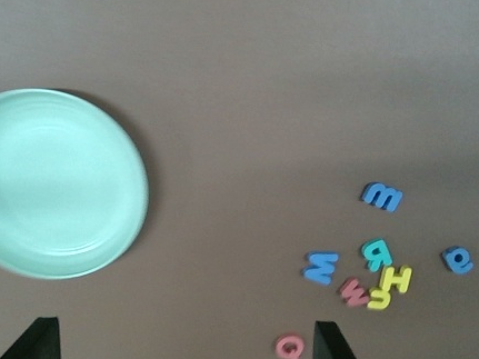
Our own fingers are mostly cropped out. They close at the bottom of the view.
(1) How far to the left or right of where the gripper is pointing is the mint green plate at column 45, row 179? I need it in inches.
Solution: 6.5 to the left
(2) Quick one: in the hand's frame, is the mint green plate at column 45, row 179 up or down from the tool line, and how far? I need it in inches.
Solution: 1.5 up
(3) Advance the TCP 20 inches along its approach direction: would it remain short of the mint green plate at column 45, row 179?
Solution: Nope
